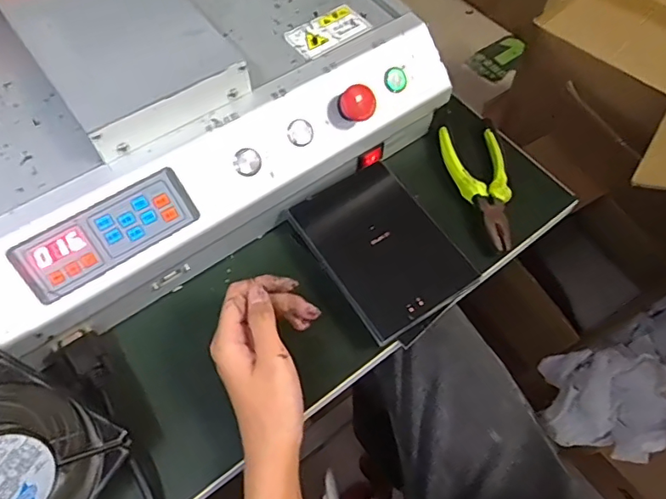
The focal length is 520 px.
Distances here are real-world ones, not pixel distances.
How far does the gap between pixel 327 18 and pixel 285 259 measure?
0.215 metres

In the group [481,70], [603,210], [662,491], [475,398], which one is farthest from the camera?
[481,70]

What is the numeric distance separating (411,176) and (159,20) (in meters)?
0.270

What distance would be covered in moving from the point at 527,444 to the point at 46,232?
444mm

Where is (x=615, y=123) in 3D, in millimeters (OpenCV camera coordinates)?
(536, -239, 942)

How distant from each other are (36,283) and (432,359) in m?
0.354

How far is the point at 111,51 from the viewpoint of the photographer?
387 mm

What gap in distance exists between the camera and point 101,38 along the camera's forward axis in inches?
15.36

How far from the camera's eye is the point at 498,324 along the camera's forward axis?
810 millimetres

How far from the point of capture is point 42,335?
35.8 centimetres

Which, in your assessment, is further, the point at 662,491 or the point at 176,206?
the point at 662,491

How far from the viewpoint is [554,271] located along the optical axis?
951 mm

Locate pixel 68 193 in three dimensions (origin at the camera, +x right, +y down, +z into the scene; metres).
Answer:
(-0.179, -0.039, 0.360)

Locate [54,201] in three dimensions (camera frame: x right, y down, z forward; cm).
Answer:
(-18.6, -3.2, 35.7)

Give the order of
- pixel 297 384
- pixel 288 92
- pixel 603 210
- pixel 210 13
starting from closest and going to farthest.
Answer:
pixel 297 384 → pixel 288 92 → pixel 210 13 → pixel 603 210

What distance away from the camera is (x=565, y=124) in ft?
2.767

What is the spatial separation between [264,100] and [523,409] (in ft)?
1.309

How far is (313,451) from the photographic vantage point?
3.161 feet

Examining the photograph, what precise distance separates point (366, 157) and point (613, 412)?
43.1 centimetres

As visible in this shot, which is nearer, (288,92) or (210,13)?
(288,92)

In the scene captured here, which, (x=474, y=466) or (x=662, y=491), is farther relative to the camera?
(x=662, y=491)

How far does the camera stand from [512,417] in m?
0.503

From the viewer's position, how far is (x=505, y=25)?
1.690 meters
